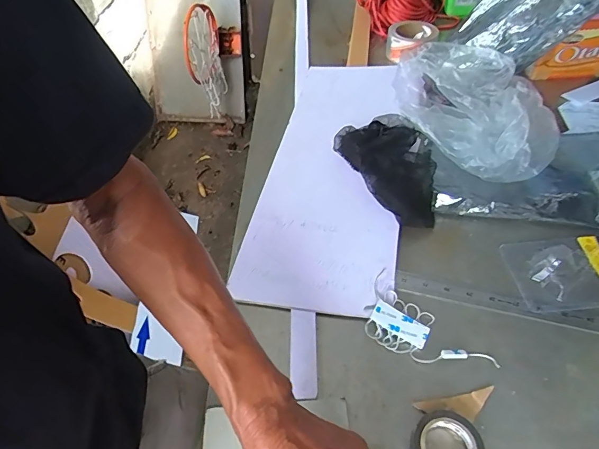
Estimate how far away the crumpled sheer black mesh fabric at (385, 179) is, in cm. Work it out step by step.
Endpoints: (347, 126), (432, 227)
Physical span: about 19.5 cm
Span in pixels = sqrt((432 - 347)^2 + (227 - 126)^2) = 132 px
Focal length: about 420 px
Depth = focal length * physical span / span in pixels = 420 * 19.5 / 132 = 62.0 cm
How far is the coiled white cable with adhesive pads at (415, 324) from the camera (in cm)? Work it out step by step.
Endpoints: (379, 272), (500, 368)
Physical span: about 16.7 cm
Span in pixels = sqrt((500 - 379)^2 + (368 - 272)^2) = 154 px
Depth = focal length * physical span / span in pixels = 420 * 16.7 / 154 = 45.5 cm
